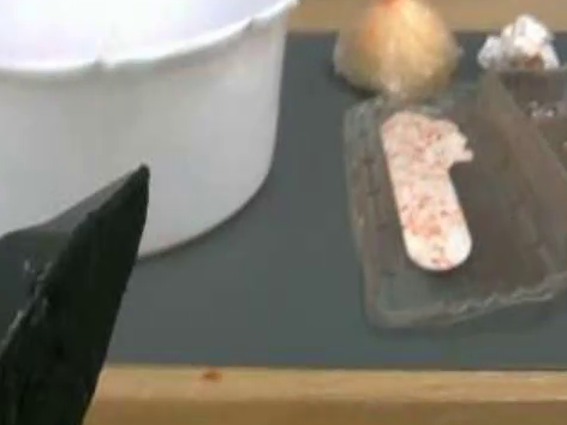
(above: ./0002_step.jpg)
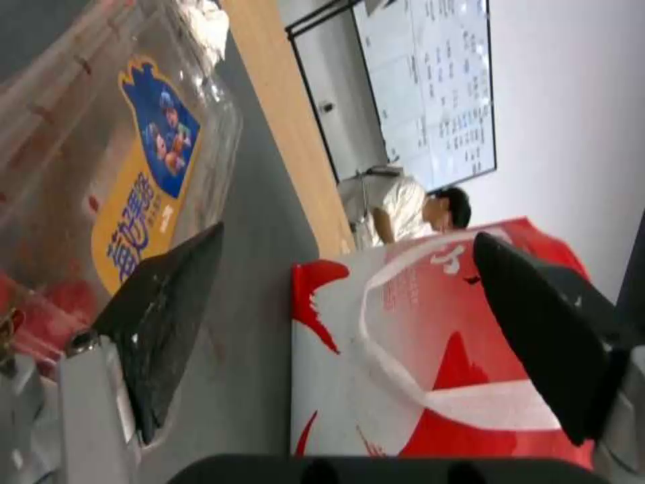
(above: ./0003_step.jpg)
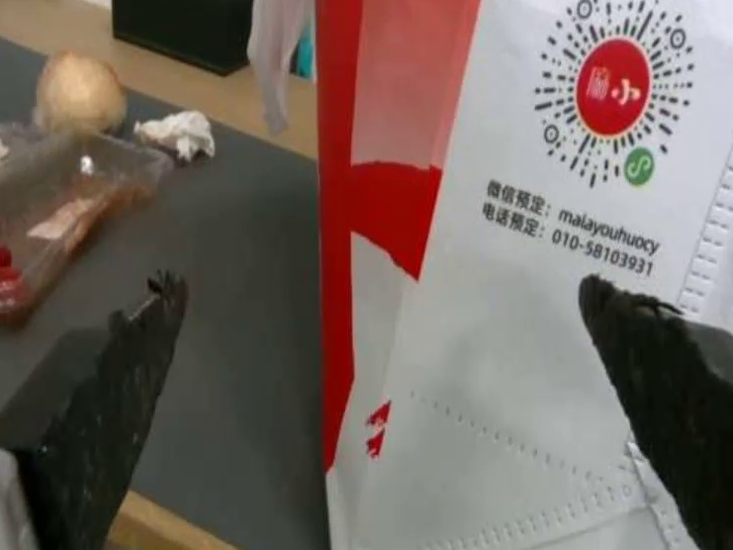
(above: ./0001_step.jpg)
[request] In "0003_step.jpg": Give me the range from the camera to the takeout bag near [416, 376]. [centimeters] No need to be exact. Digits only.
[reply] 26
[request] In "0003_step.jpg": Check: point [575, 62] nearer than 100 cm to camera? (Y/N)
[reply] N
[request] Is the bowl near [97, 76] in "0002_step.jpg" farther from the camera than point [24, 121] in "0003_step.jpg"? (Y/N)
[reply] Y
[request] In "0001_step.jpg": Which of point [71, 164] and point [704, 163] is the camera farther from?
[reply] point [71, 164]
